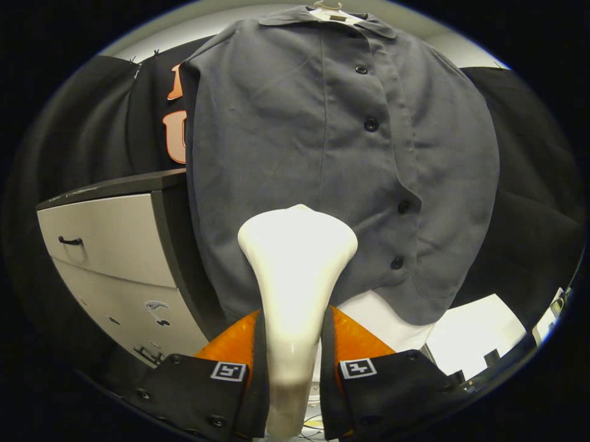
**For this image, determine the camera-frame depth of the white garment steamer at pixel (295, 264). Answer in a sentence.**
The depth is 13.8 centimeters.

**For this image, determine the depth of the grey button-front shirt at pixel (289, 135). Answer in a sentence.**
The depth is 19.4 centimeters.

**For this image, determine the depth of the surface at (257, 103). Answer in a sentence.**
The depth is 18.3 centimeters.

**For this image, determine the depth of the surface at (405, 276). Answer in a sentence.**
The depth is 22.3 centimeters.

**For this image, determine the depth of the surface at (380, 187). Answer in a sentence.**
The depth is 19.9 centimeters.

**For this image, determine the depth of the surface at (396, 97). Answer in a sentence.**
The depth is 17.6 centimeters.

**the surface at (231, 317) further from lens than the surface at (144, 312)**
no

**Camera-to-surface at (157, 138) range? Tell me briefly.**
Approximately 77.8 centimeters.

